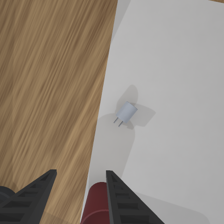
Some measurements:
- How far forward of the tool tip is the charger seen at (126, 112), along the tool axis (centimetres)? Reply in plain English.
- Ignoring sideways offset, the charger seen at (126, 112) is ahead of the fingertips along the tool axis by 20.2 centimetres.
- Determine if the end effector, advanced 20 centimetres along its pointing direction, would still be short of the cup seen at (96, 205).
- No.
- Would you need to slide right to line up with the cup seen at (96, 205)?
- Yes.
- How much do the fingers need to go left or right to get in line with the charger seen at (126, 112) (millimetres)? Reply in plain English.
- For the fingers to line up with the charger seen at (126, 112), the hand should shift 71 millimetres to the right.
